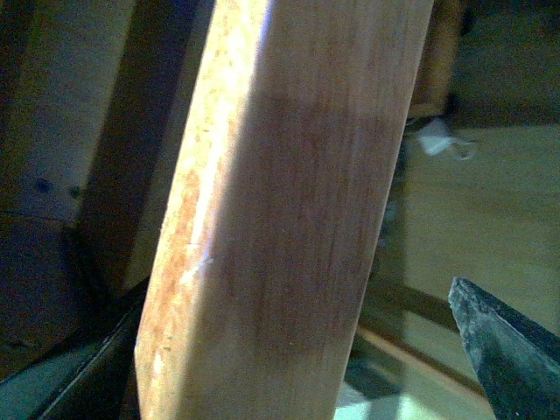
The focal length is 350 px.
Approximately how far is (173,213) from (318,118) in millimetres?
33

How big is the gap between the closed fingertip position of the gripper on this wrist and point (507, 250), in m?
0.618

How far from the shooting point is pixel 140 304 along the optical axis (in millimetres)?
80

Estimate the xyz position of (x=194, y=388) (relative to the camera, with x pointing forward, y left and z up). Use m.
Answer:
(0.063, 0.015, -0.031)

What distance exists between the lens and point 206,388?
6.4 cm

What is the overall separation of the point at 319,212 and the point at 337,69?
28 mm

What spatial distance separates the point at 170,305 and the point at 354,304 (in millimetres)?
44

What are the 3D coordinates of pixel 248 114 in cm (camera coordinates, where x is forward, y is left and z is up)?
(5.9, 0.5, 1.7)

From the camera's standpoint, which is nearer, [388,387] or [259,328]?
[259,328]

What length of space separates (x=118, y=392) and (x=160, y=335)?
2.2 cm

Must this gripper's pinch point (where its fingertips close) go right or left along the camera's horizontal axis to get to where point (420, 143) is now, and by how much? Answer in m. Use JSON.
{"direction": "right", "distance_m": 0.299}

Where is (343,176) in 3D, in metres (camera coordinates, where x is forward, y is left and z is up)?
(0.073, -0.013, 0.008)

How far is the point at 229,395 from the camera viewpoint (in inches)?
2.60

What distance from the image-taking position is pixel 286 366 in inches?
2.87

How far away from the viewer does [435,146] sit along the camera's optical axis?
732 mm

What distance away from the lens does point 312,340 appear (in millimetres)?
77

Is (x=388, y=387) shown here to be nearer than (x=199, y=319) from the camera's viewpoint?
No

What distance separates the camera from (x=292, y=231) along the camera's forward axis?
68mm

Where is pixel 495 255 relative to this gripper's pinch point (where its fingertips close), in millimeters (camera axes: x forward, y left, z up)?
(500, -367, -50)

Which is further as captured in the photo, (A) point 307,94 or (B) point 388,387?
(B) point 388,387

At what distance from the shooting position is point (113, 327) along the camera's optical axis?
0.073 metres

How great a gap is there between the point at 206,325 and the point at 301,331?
0.073ft

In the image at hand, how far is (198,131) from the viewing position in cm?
6.4

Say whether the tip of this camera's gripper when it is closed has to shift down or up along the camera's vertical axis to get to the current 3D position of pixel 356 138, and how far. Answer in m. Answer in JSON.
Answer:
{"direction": "up", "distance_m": 0.037}
